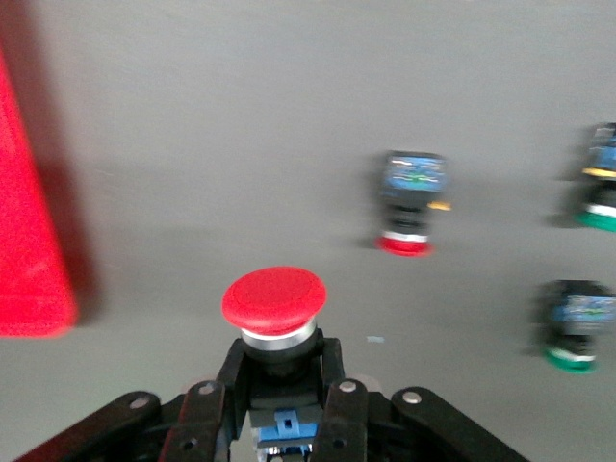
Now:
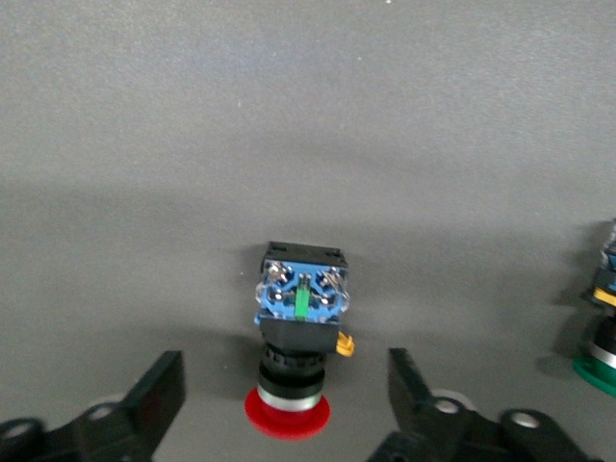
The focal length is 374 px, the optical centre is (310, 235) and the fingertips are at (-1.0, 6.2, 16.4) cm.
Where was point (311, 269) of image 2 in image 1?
[422, 161]
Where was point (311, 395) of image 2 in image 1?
[422, 233]
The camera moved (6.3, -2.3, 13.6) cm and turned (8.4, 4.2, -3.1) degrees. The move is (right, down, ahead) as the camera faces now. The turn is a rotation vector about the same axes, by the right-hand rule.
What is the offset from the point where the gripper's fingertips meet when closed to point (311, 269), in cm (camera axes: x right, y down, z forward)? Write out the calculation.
In image 1: (422, 161)
Lens distortion: small
Without the rotation = (422, 161) rotated by (-8.4, -4.2, 3.1) degrees = (393, 223)
Parallax in x = 393 - 311 = 82 px
Pixels from centre = 393 - 310 = 83 px
Depth = (focal length * move right - pixels from centre * move ahead) / parallax = (374 * 6.3 - 83 * 13.6) / 82 = (2356.2 - 1128.8) / 82 = 1227.4 / 82 = 15.0 cm
Right of the camera = (x - centre x) * depth / focal length = (311 - 310) * 15.0 / 374 = 0.0 cm
Down from the camera = (y - centre y) * depth / focal length = (269 - 235) * 15.0 / 374 = 1.4 cm
Offset = (right, down, depth) - fingertips = (0.0, 1.4, 15.0) - (-1.0, 6.2, 16.4) = (1.0, -4.8, -1.4) cm
Would the fingertips close on that exact spot? no
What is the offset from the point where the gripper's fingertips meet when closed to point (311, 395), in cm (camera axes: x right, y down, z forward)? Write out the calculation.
In image 1: (422, 233)
Lens distortion: small
Without the rotation = (422, 233) rotated by (-8.4, -4.2, 3.1) degrees = (392, 293)
Parallax in y = 293 - 395 = -102 px
Pixels from centre = 293 - 235 = 58 px
Depth = (focal length * move down - pixels from centre * move ahead) / parallax = (374 * (-2.3) - 58 * 13.6) / (-102) = (-860.2 - 788.8) / (-102) = -1649 / (-102) = 16.2 cm
Right of the camera = (x - centre x) * depth / focal length = (311 - 310) * 16.2 / 374 = 0.0 cm
Down from the camera = (y - centre y) * depth / focal length = (395 - 235) * 16.2 / 374 = 6.9 cm
Offset = (right, down, depth) - fingertips = (0.0, 6.9, 16.2) - (-1.0, 6.2, 16.4) = (1.0, 0.7, -0.2) cm
Would the fingertips close on that exact spot? yes
